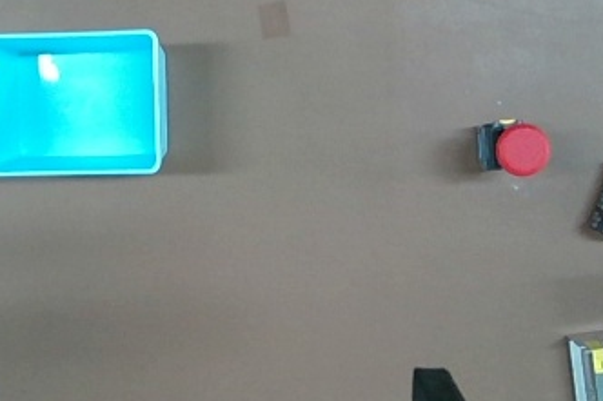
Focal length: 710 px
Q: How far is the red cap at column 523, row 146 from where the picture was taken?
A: Around 0.509 m.
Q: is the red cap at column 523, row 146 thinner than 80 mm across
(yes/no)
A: yes
